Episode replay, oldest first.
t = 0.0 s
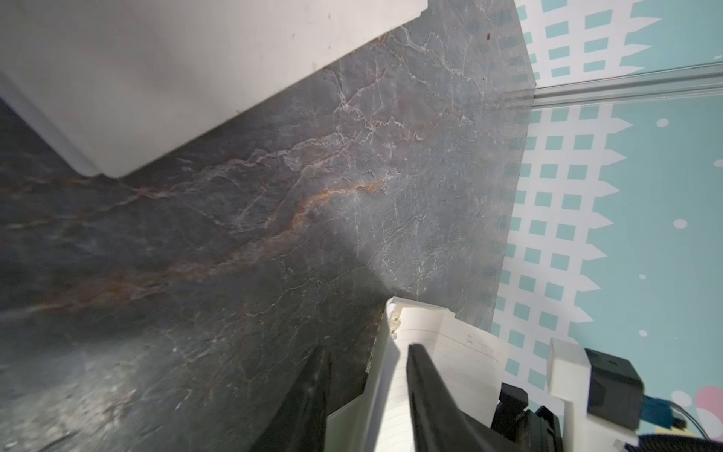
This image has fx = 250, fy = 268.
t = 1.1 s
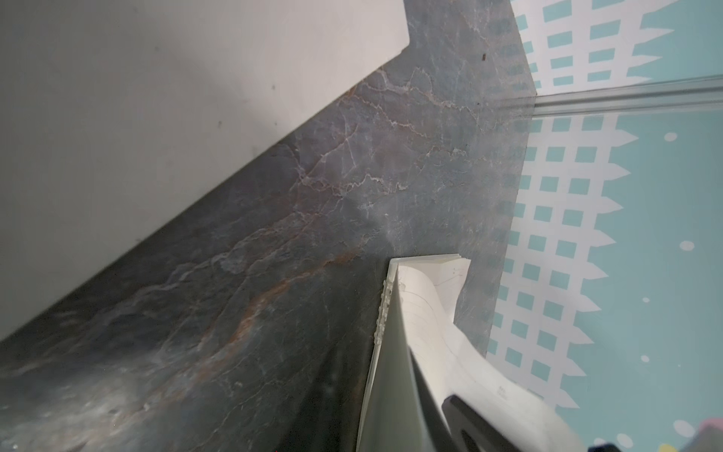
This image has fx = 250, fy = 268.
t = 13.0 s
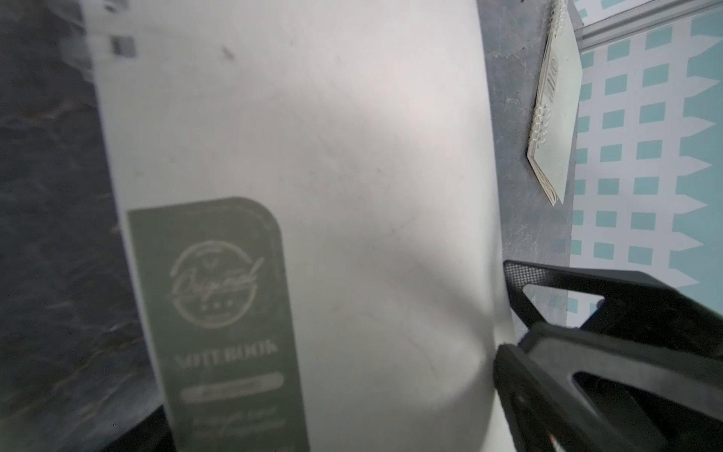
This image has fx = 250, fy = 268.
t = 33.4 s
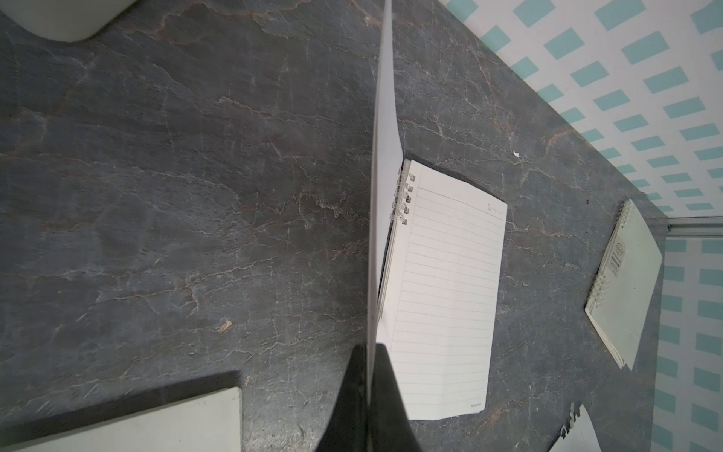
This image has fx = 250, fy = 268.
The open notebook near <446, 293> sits 25.1 centimetres from the camera.
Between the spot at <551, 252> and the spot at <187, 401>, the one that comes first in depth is the spot at <187, 401>.
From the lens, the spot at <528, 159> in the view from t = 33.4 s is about 32.1 centimetres away.
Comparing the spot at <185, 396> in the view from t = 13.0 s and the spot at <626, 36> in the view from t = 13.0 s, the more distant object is the spot at <626, 36> in the view from t = 13.0 s.
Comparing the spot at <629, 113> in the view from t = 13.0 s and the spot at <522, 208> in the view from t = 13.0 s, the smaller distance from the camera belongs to the spot at <522, 208> in the view from t = 13.0 s.
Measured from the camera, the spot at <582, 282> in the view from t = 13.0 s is 13.4 centimetres away.
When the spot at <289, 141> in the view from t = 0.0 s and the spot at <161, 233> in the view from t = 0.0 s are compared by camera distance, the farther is the spot at <289, 141> in the view from t = 0.0 s.
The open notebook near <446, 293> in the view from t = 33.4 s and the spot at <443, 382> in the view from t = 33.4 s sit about 8.1 centimetres from each other.
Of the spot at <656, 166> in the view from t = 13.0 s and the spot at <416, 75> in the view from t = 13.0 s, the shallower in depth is the spot at <416, 75> in the view from t = 13.0 s.
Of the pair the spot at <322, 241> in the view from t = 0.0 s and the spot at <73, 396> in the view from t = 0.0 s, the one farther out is the spot at <322, 241> in the view from t = 0.0 s.
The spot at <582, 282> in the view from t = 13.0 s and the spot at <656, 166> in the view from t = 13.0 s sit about 52.6 centimetres from each other.
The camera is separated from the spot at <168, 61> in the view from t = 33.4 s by 16.2 centimetres.
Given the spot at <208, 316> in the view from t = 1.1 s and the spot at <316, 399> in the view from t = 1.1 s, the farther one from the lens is the spot at <208, 316> in the view from t = 1.1 s.
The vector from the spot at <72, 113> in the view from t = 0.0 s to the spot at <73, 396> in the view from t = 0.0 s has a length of 8.3 centimetres.
